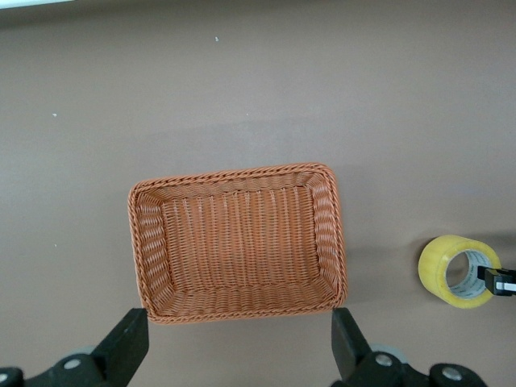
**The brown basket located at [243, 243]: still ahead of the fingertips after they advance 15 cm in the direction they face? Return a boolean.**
True

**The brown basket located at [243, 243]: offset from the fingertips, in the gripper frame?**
2.1 cm to the left, 5.4 cm down, 38.5 cm forward

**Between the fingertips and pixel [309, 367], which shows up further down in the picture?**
Pixel [309, 367]

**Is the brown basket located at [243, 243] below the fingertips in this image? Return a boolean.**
False

